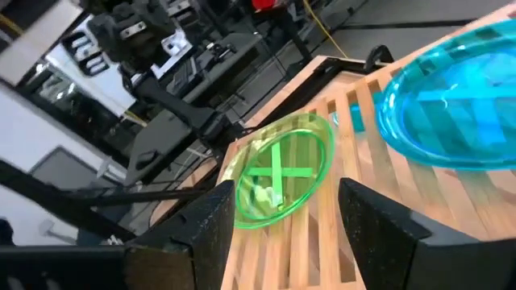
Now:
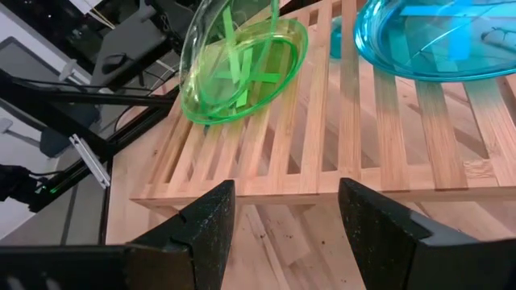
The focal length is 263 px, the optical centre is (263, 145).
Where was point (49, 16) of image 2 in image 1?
[89, 120]
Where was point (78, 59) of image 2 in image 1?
[113, 154]
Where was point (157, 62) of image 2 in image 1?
[184, 150]
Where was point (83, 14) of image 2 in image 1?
[118, 116]
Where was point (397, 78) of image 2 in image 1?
[434, 168]
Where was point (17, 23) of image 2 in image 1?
[63, 132]
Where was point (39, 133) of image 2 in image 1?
[76, 231]
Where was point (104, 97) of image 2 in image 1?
[140, 196]
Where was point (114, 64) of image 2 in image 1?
[146, 161]
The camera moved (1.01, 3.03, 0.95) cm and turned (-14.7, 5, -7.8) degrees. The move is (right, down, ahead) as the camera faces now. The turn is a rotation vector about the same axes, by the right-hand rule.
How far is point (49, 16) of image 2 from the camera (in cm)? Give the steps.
Match in image 1: (89, 120)
Lens distortion: small
Corrected for the turn = (89, 120) rotated by (14.7, -5, 7.8) degrees = (49, 15)
Disparity in y = 15 - 16 = -1 px, too small to triangulate
Depth: about 288.7 cm
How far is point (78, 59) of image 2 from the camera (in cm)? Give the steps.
Match in image 1: (113, 154)
Lens distortion: small
Corrected for the turn = (113, 154) rotated by (14.7, -5, 7.8) degrees = (80, 60)
Disparity in x = 80 - 78 = 2 px, too small to triangulate
Depth: about 319.4 cm
